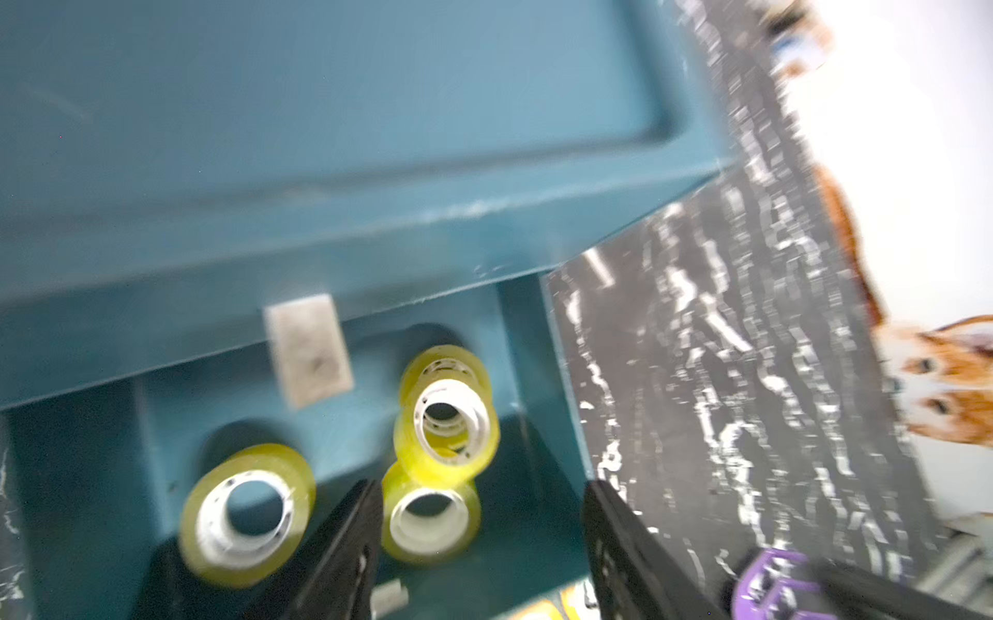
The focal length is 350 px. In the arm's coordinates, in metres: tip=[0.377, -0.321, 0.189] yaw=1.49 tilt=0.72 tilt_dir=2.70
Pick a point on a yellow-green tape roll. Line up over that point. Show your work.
Yellow-green tape roll: pixel (232, 558)
Spot straight below the gripper: (444, 451)
Gap right in the image: about -0.084 m
Gap up in the image: about -0.039 m
Image right, in the arm's axes = (cos(yaw), sin(yaw)) = (cos(1.49), sin(1.49)) = (0.081, 0.997)
Image up, in the arm's axes = (-sin(yaw), cos(yaw)) = (-0.997, 0.081)
Move = gap right * image right + gap up * image up = -0.084 * (0.081, 0.997) + (-0.039) * (-0.997, 0.081) = (0.032, -0.087) m
Goal = tip + move = (0.377, -0.321) + (0.032, -0.087) = (0.409, -0.408) m
Length of the move = sqrt(0.032^2 + (-0.087)^2) = 0.093 m
Lined up before the move (within 0.02 m)? 0.093 >= 0.02, so no
